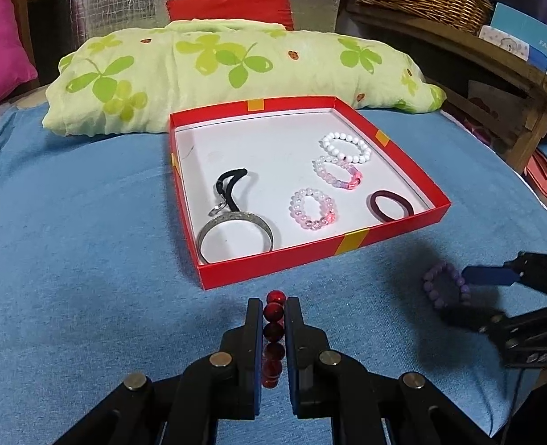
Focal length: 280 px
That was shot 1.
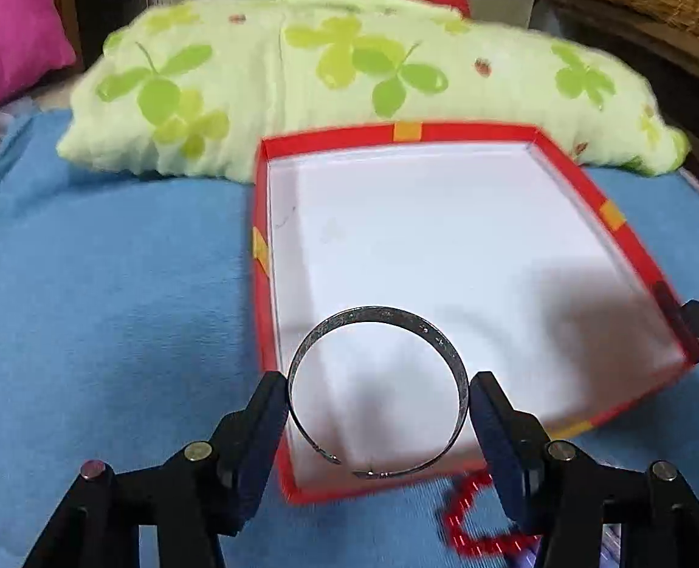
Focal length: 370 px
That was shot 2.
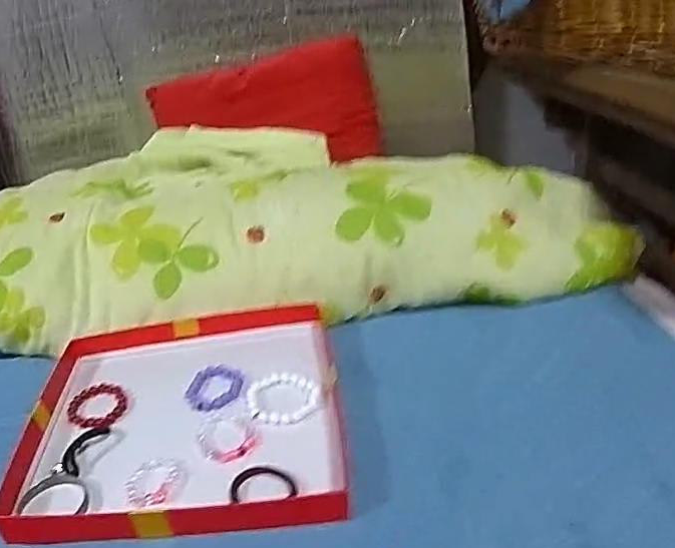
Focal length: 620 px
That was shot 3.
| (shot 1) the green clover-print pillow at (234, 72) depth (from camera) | 37 cm |
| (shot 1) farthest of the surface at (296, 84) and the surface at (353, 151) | the surface at (296, 84) |
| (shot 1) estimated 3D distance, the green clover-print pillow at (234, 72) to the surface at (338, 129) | 18 cm |
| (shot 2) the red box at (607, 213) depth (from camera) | 25 cm |
